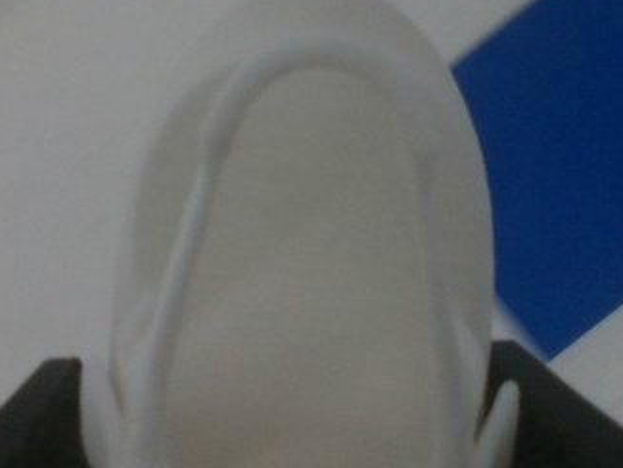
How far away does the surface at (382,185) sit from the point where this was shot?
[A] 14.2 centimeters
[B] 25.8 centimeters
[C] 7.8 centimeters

B

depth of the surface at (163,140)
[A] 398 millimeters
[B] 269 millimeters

B

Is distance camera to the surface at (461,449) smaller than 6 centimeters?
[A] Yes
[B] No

B

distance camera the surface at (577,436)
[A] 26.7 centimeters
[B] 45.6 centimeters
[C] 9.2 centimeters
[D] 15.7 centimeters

C

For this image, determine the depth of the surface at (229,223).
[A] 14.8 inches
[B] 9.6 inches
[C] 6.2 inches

B

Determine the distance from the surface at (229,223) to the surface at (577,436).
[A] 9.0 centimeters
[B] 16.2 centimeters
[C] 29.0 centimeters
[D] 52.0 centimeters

B

